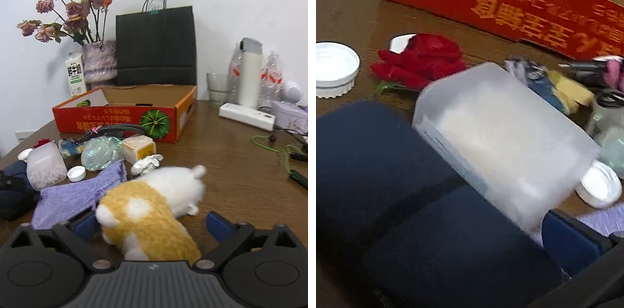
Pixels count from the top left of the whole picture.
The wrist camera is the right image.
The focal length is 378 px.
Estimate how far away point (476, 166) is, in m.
0.174
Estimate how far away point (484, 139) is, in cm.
17.6
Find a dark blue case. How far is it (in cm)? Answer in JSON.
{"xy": [376, 186], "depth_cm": 15.5}
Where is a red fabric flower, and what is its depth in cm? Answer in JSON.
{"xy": [427, 62], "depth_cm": 22.5}
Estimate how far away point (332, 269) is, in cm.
15.4
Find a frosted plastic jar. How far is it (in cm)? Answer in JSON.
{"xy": [503, 135], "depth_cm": 17.5}
